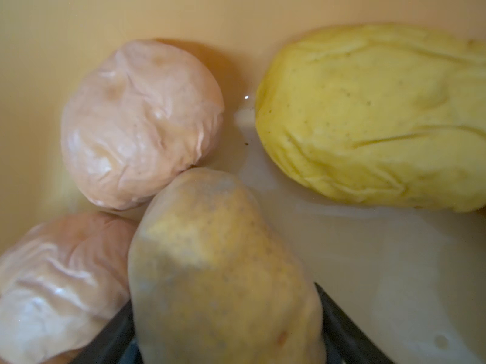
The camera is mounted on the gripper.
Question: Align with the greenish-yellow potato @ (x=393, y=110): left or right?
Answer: right

